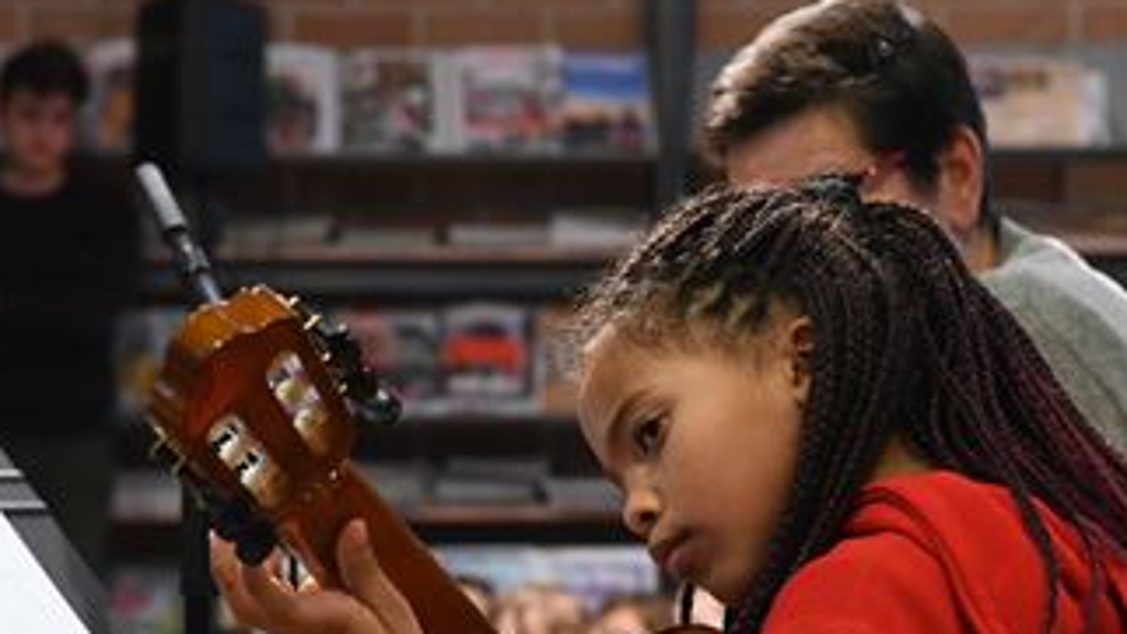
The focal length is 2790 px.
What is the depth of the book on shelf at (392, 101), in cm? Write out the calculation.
Opposite edges: (392, 49), (392, 155)
Actual span: about 23.8 cm
Apparent span = 155 - 49 = 106 px
Depth = focal length * actual span / apparent span = 2790 * 23.8 / 106 = 626.4 cm
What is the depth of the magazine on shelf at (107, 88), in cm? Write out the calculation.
Opposite edges: (110, 37), (110, 153)
Actual span: about 25.9 cm
Apparent span = 153 - 37 = 116 px
Depth = focal length * actual span / apparent span = 2790 * 25.9 / 116 = 622.9 cm
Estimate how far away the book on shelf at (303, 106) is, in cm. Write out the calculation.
Opposite edges: (303, 44), (304, 154)
Actual span: about 24.7 cm
Apparent span = sqrt((304 - 303)^2 + (154 - 44)^2) = 110 px
Depth = focal length * actual span / apparent span = 2790 * 24.7 / 110 = 626.5 cm
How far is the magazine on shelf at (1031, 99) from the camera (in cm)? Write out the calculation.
Opposite edges: (980, 99), (1110, 99)
Actual span: about 29.0 cm
Apparent span = 1110 - 980 = 130 px
Depth = focal length * actual span / apparent span = 2790 * 29.0 / 130 = 622.4 cm
